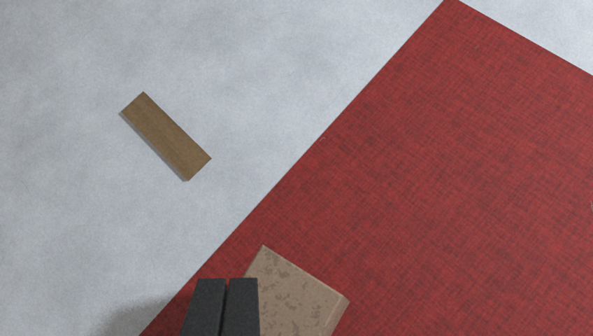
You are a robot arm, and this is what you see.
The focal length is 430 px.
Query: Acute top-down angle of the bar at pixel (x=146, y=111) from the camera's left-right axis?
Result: Approx. 45 deg.
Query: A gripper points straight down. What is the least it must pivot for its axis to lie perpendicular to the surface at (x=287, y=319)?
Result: Approx. 0 deg.
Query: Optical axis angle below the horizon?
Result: Approx. 70 deg.
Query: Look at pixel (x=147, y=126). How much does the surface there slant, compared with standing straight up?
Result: Approx. 90 deg.
